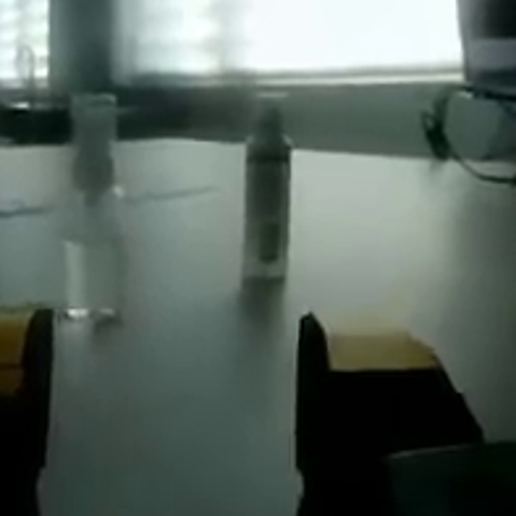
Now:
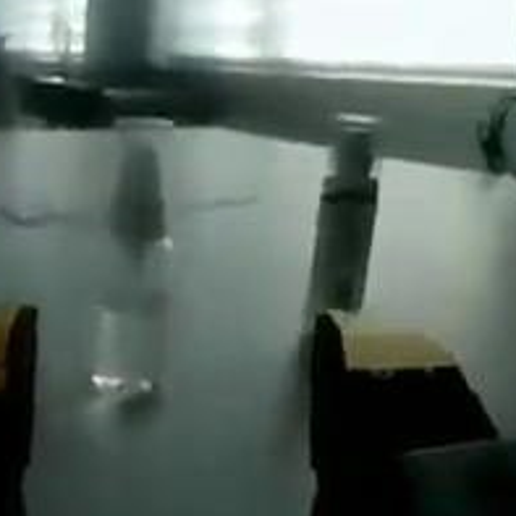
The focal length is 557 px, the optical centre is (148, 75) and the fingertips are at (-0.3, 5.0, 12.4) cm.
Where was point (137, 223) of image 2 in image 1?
[91, 178]
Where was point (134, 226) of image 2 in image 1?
[89, 180]
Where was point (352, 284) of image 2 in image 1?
[277, 228]
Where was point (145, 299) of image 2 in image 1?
[102, 236]
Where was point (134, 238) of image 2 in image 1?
[89, 189]
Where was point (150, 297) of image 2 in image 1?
[107, 235]
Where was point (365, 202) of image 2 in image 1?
[282, 162]
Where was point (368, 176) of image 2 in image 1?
[283, 141]
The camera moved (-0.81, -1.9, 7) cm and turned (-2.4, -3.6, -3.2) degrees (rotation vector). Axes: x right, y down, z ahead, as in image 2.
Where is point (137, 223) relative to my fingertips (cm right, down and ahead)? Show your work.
In image 1: (91, 178)
Lens distortion: small
Without the rotation = (91, 178) rotated by (2.4, 3.6, 3.2) degrees = (121, 151)
Shift in y = 151 - 223 = -72 px
Pixels from centre = 151 - 75 = 76 px
Depth = (focal length × move down - pixels from centre × move ahead) / shift = (557 × (-1.9) - 76 × 7) / (-72) = (-1058.3 - 532) / (-72) = -1590.3 / (-72) = 22.1 cm
Right of the camera = (x - centre x) × depth / focal length = (137 - 148) × 22.1 / 557 = -0.4 cm
Down from the camera = (y - centre y) × depth / focal length = (223 - 75) × 22.1 / 557 = 5.9 cm
Offset = (right, down, depth) - fingertips = (-0.4, 5.9, 22.1) - (-0.3, 5.0, 12.4) = (-0.1, 0.9, 9.7) cm
Would the fingertips close on that exact spot? no
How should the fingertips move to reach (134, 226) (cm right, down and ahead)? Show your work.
In image 1: (89, 180)
Lens distortion: small
Without the rotation = (89, 180) rotated by (2.4, 3.6, 3.2) degrees = (119, 153)
Shift in y = 153 - 226 = -73 px
Pixels from centre = 153 - 75 = 78 px
Depth = (focal length × move down - pixels from centre × move ahead) / shift = (557 × (-1.9) - 78 × 7) / (-73) = (-1058.3 - 546) / (-73) = -1604.3 / (-73) = 22.0 cm
Right of the camera ≈ -0.5 cm
Down from the camera ≈ 6.2 cm
Offset = (right, down, depth) - fingertips = (-0.5, 6.2, 22.0) - (-0.3, 5.0, 12.4) = (-0.2, 1.2, 9.6) cm
Would the fingertips close on that exact spot? no
